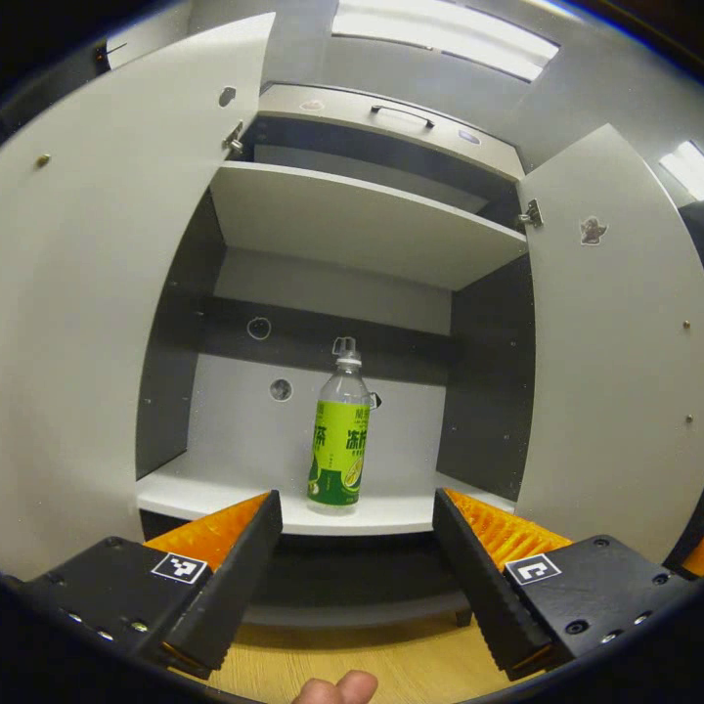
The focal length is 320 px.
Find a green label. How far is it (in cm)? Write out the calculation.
Location: (340, 440)
Edges: (313, 451), (363, 456)
Size in pixels = sqrt((363 - 313)**2 + (456 - 451)**2) = 50 px
Actual size ~ 5.2 cm
Depth = focal length * actual size / size in pixels = 320 * 5.2 / 50 = 33.3 cm
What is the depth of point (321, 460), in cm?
31.6
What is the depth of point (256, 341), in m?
0.518
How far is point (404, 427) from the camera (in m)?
0.586
